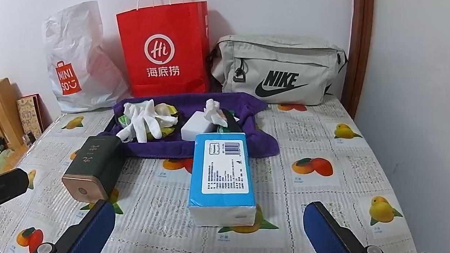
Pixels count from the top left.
1. Can you estimate how wide the blue tissue pack actually is in mm? Digits only.
85
2. I'm trying to figure out if the white sponge block or the blue tissue pack is closer to the camera. Which?
blue tissue pack
3. Can you tell how far the grey Nike pouch is from the camera in mm? Digits only.
538
